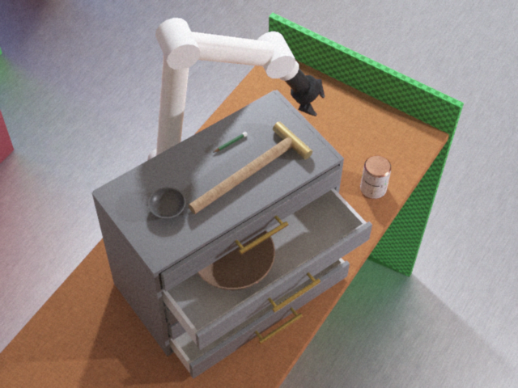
Measured from the camera, the hammer seen at (254, 166) is 2.1 m away.
The point at (133, 297) appears at a camera distance of 2.3 m.
In camera coordinates, the bowl seen at (167, 203) has a depth of 2.0 m.
The real-world distance between the can seen at (375, 176) and the hammer seen at (254, 166) is approximately 0.5 m.
In camera coordinates, the point at (27, 313) has a depth of 3.3 m.
